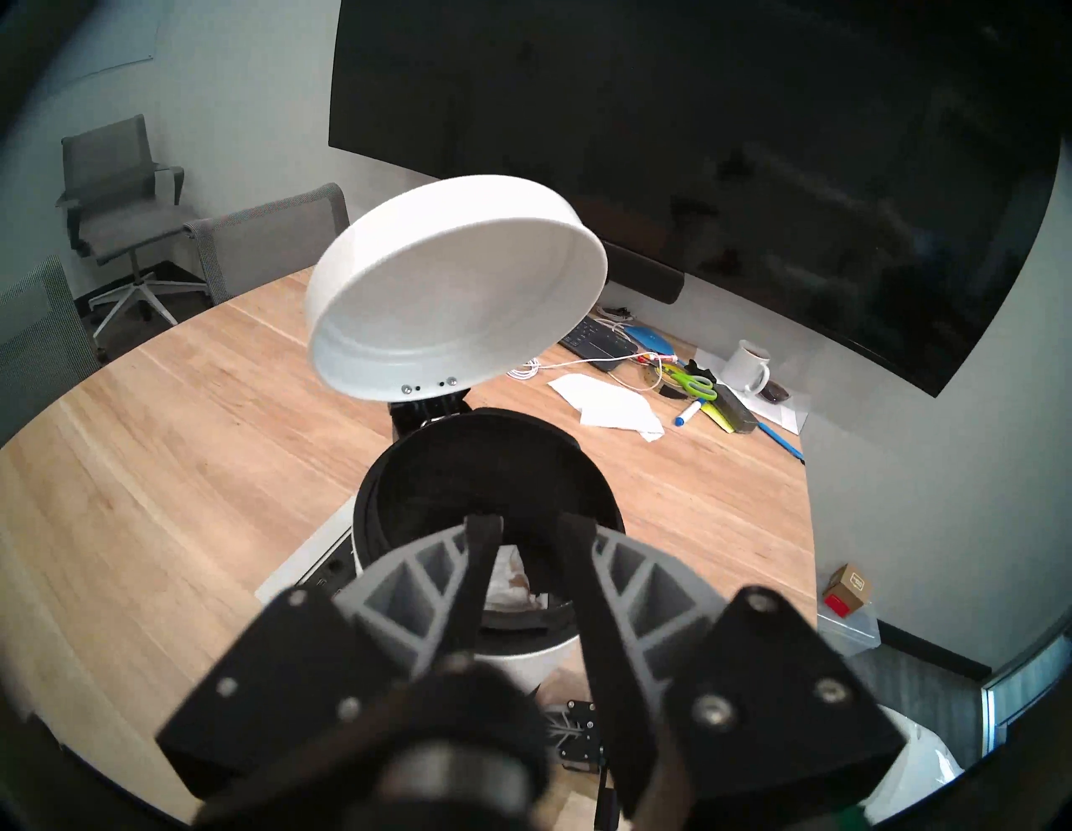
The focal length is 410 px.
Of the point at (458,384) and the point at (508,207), the point at (508,207) is higher.
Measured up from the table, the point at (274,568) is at 0 millimeters.
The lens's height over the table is 442 millimeters.
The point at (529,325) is 298 millimeters above the table.
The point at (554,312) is 316 millimeters above the table.
